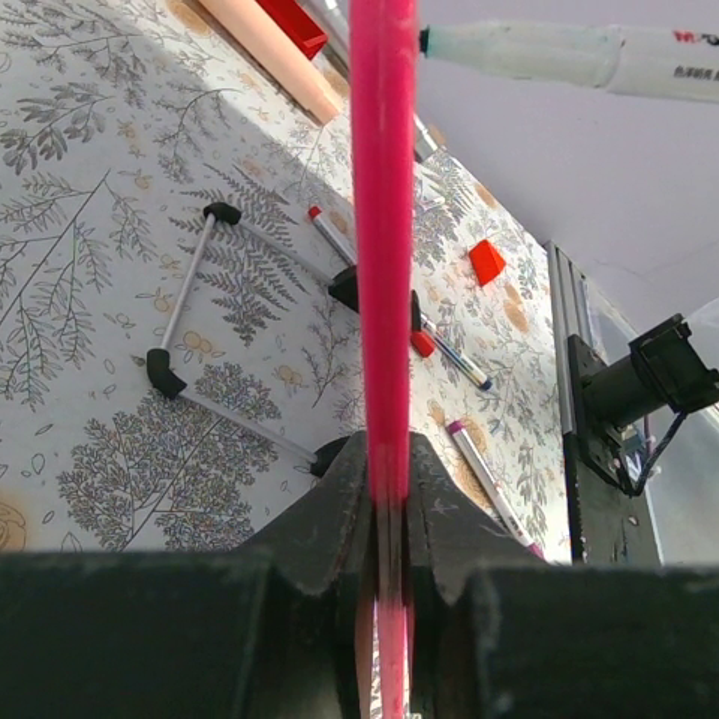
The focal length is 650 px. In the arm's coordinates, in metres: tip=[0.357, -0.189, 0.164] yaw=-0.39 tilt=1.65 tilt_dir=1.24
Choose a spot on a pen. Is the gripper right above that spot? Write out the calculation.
Pen: at (459, 433)
Going straight down, the gripper lands at: (109, 649)
Error right in the image: about 0.195 m
Error up in the image: about 0.205 m
Image right, in the arm's axes = (cos(yaw), sin(yaw)) = (cos(-0.39), sin(-0.39)) = (0.925, -0.380)
Image up, in the arm's axes = (-sin(yaw), cos(yaw)) = (0.380, 0.925)
Move = error right * image right + error up * image up = 0.195 * (0.925, -0.380) + 0.205 * (0.380, 0.925) = (0.258, 0.116) m
Target = tip + move = (0.357, -0.189) + (0.258, 0.116) = (0.615, -0.073) m
Length of the move = sqrt(0.258^2 + 0.116^2) = 0.283 m
Lined up (within 0.02 m)? 0.283 >= 0.02, so no
